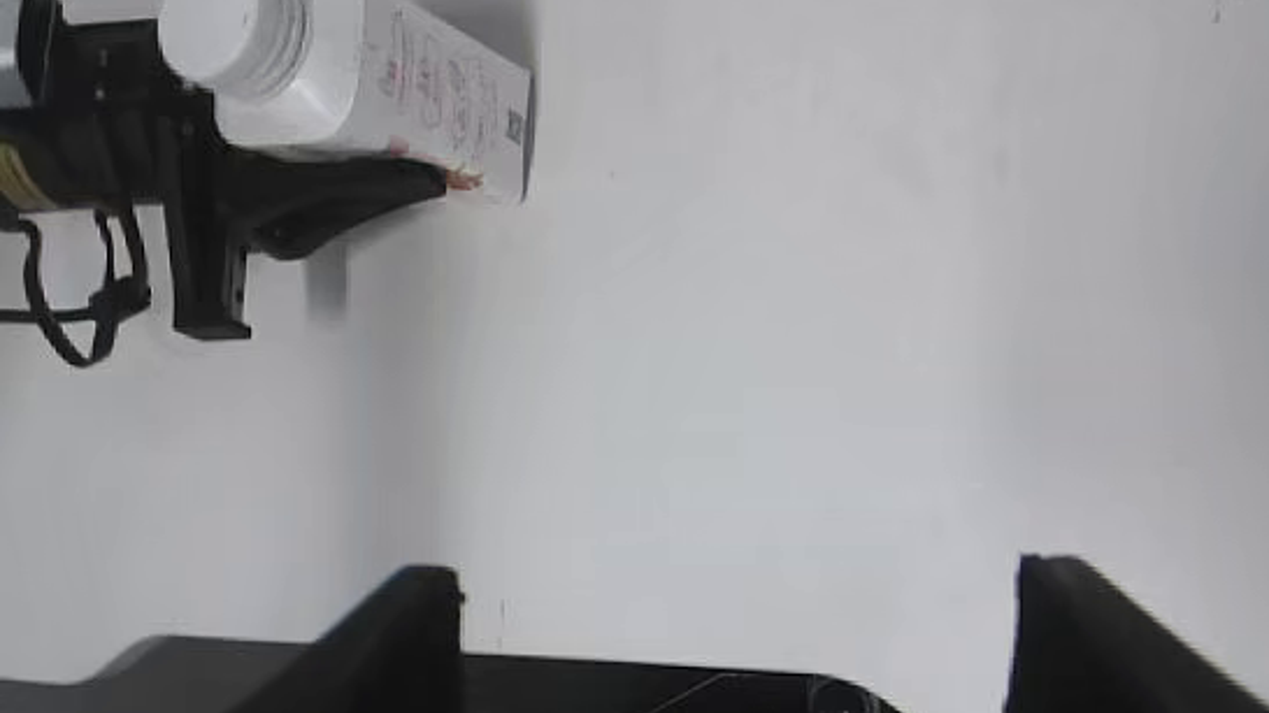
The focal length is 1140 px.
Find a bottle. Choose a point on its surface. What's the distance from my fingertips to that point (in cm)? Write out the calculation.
Where the fingertips would meet: pixel (738, 647), depth ≈ 12.1 cm
Bottle: pixel (349, 54), depth ≈ 33.7 cm
Ahead = object depth − fingertip depth = 33.7 − 12.1 = 21.6 cm
Right of the fingertips ≈ -11.6 cm
Down from the fingertips ≈ -13.0 cm
Distance = √(ahead² + right² + down²) = √(21.6² + (-11.6)² + (-13.0)²) = 27.8 cm
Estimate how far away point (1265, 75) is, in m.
0.328
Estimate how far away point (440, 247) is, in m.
0.445
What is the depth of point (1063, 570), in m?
0.113
